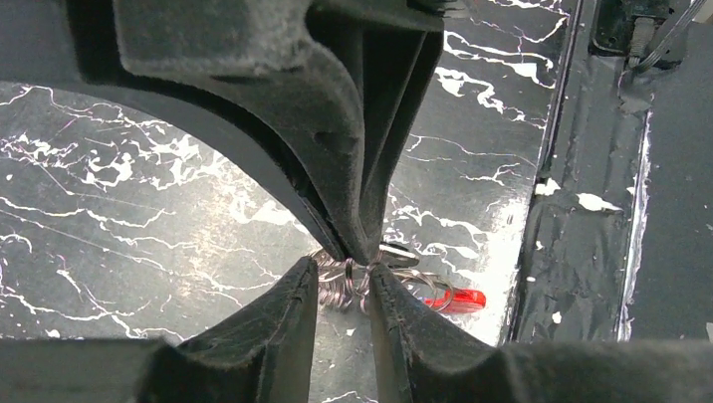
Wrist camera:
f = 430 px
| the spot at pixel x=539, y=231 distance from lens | 12 in |
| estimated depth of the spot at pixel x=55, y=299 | 12 in |
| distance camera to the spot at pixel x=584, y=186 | 13 in |
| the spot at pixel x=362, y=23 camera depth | 3 in |
